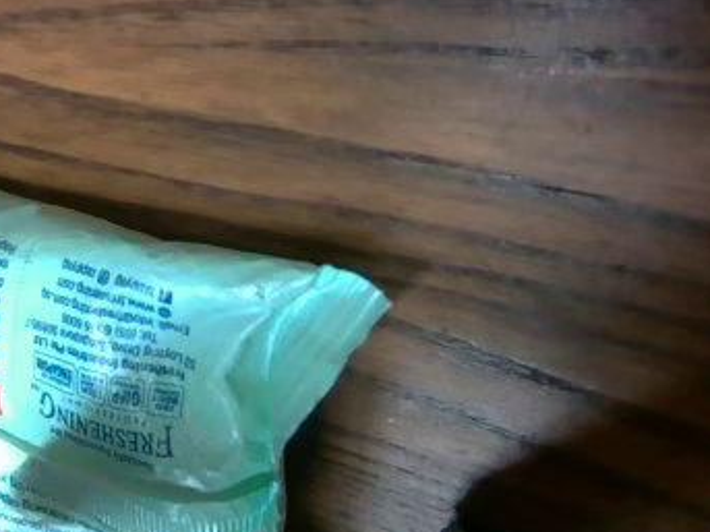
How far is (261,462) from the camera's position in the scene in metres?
0.087

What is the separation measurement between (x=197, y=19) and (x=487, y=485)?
72 millimetres

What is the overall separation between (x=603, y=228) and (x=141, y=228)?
6.4cm

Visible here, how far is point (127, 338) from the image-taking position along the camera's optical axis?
3.34 inches

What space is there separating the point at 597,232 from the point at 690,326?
0.014 meters

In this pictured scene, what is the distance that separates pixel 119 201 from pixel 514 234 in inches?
2.31

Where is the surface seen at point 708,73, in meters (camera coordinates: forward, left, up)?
(0.069, -0.032, 0.017)

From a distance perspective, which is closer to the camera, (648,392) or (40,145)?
(648,392)

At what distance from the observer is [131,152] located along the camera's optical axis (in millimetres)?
97

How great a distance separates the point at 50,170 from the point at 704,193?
90 mm

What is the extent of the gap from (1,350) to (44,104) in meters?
0.040

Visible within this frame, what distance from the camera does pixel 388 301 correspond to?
0.087 metres

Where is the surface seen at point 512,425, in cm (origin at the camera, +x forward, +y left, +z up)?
(8.9, -1.9, -2.0)

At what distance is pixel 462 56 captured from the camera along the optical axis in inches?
2.99

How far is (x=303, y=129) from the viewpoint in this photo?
0.086 m

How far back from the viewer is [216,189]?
94 mm

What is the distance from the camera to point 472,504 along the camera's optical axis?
9.5 cm

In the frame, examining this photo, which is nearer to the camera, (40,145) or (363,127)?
(363,127)

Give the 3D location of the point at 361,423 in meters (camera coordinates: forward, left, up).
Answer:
(0.098, -0.001, -0.023)

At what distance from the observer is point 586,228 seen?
0.077 m
